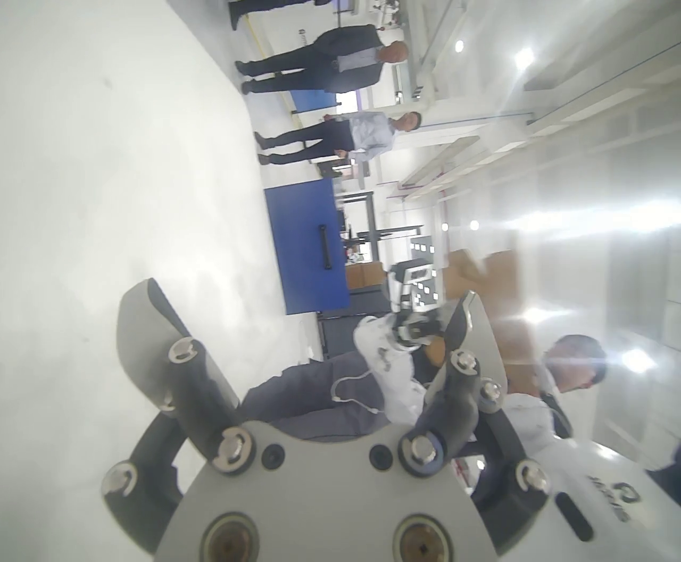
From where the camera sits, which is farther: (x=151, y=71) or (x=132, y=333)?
(x=151, y=71)

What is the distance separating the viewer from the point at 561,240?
4.200 m

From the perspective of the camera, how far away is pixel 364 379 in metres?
0.982

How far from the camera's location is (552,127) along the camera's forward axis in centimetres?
406.6

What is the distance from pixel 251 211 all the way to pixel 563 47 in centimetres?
559.2

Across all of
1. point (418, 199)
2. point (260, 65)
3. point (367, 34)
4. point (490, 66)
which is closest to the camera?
point (367, 34)

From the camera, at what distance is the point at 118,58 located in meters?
0.233

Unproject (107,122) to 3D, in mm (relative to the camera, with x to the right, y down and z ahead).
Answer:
(-204, -145, 217)

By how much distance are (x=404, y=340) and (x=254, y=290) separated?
1.015ft

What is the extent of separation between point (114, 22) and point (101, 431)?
38.2 centimetres

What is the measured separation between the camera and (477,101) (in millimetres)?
4517

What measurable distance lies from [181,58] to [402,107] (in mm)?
5477

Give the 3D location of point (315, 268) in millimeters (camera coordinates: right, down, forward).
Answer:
(-46, -37, 771)

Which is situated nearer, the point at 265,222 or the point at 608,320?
the point at 265,222

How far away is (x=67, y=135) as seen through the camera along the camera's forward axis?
0.587 feet

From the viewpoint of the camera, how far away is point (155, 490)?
0.065 meters

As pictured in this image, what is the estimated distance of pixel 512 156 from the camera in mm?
4967

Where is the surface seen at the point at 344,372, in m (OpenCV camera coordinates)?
(0.057, 0.371, 1.033)

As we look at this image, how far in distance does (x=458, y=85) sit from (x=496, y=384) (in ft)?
21.596

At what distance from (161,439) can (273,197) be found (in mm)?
722

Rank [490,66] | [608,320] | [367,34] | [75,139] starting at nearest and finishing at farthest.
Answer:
[75,139] → [367,34] → [608,320] → [490,66]

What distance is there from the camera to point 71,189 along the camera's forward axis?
0.179m

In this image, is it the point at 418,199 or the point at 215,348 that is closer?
the point at 215,348
